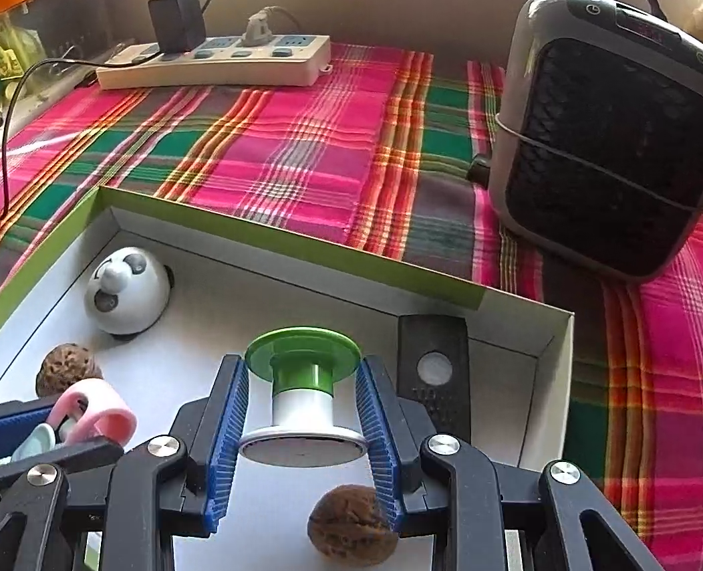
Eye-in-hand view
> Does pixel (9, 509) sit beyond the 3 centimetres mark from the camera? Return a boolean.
true
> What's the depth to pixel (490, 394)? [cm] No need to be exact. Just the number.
16
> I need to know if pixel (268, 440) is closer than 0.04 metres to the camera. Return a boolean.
false
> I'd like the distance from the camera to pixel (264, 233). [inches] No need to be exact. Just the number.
7
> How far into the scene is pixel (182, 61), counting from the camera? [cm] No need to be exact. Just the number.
32
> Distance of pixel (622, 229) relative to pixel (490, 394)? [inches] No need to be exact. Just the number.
4
